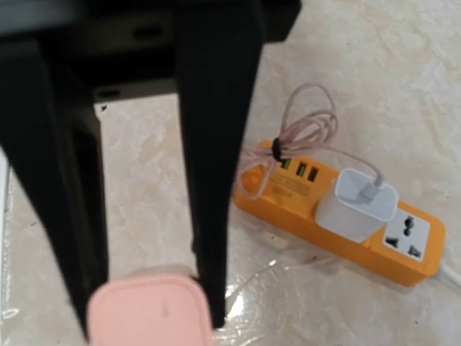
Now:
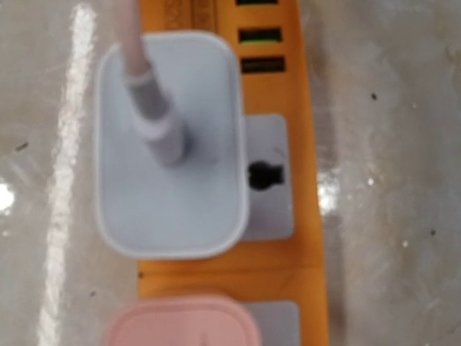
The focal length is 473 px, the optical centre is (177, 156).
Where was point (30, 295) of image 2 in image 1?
[45, 291]
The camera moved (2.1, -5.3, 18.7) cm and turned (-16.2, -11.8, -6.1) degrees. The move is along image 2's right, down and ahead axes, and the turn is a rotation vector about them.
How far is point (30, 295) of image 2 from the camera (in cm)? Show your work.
Same point in image 1: (45, 291)
Lens distortion: too large to triangulate
Estimated depth ≈ 15.1 cm
